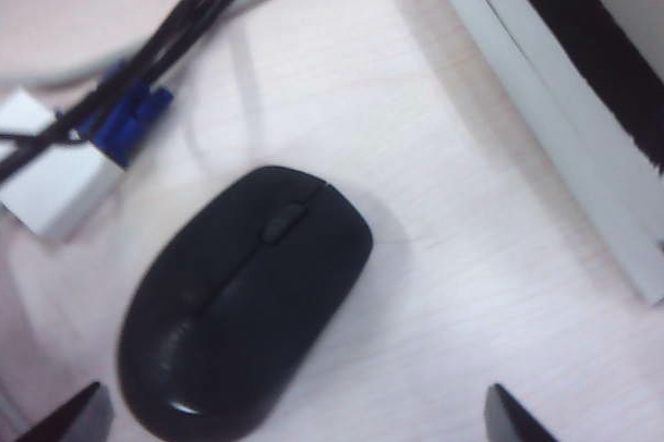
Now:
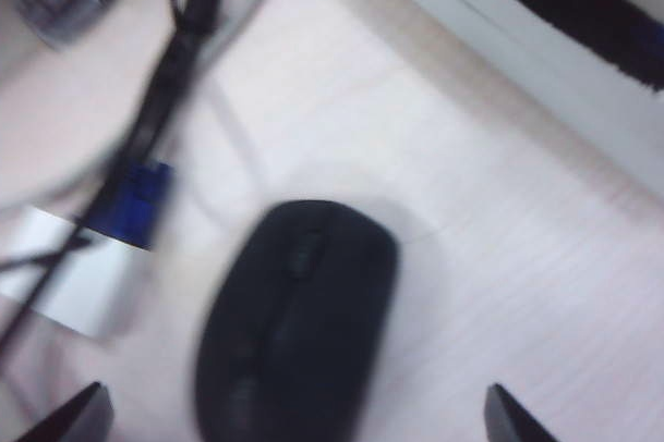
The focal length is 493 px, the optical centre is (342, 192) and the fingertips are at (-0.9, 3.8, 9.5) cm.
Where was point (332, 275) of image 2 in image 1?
[302, 250]
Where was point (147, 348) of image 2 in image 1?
[90, 264]
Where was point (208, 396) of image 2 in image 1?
[140, 330]
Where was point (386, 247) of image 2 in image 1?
[362, 241]
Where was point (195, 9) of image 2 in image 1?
out of view
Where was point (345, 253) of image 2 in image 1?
[320, 233]
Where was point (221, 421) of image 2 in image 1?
[145, 358]
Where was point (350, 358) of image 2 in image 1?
[293, 335]
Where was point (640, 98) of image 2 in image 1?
[646, 175]
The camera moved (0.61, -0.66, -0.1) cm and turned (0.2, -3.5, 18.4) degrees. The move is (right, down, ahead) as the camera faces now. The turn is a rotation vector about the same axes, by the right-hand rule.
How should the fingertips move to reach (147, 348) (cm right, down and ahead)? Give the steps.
Match in image 1: (90, 264)
Lens distortion: small
Corrected for the turn = (90, 264) rotated by (-0.2, 3.5, -18.4) degrees = (161, 333)
Shift in y = 333 - 348 = -15 px
Pixels from centre = 333 - 192 = 141 px
Depth = (focal length × move down - pixels from centre × move ahead) / shift = (493 × (-0.66) - 141 × (-0.1)) / (-15) = (-325.38 - (-14.1)) / (-15) = -311.28 / (-15) = 20.8 cm
Right of the camera = (x - centre x) × depth / focal length = (147 - 342) × 20.8 / 493 = -8.2 cm
Down from the camera = (y - centre y) × depth / focal length = (348 - 192) × 20.8 / 493 = 6.6 cm
Offset = (right, down, depth) - fingertips = (-8.2, 6.6, 20.8) - (-0.9, 3.8, 9.5) = (-7.3, 2.8, 11.3) cm
If I closed now, would that point be between the fingertips? no
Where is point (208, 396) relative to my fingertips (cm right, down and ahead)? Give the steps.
Match in image 1: (140, 330)
Lens distortion: small
Corrected for the turn = (140, 330) rotated by (-0.2, 3.5, -18.4) degrees = (226, 380)
Shift in x = 226 - 208 = 18 px
Pixels from centre = 226 - 342 = -116 px
Depth = (focal length × move right - pixels from centre × move ahead) / shift = (493 × 0.61 - (-116) × (-0.1)) / 18 = (300.73 - 11.6) / 18 = 289.13 / 18 = 16.1 cm
Right of the camera = (x - centre x) × depth / focal length = (208 - 342) × 16.1 / 493 = -4.4 cm
Down from the camera = (y - centre y) × depth / focal length = (396 - 192) × 16.1 / 493 = 6.7 cm
Offset = (right, down, depth) - fingertips = (-4.4, 6.7, 16.1) - (-0.9, 3.8, 9.5) = (-3.5, 2.9, 6.6) cm
If I closed now, would that point be between the fingertips? no
